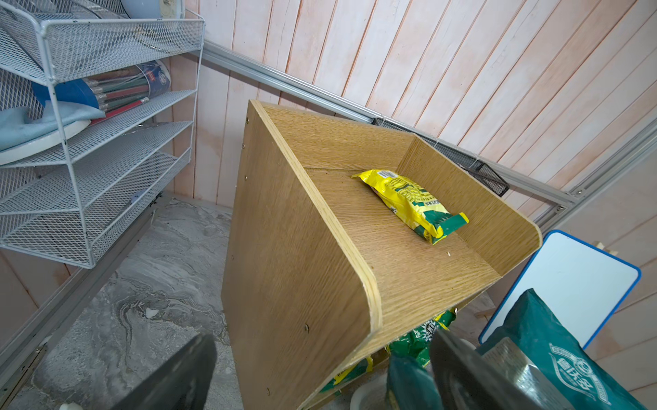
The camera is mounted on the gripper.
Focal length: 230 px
- How far is it, along the gripper's heading, from the fingertips to the yellow-and-green fertilizer bag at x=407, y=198?
- 22.5 centimetres
- For this frame, decide whether the end effector is aligned with the yellow-and-green fertilizer bag to within 5 centimetres.
- no
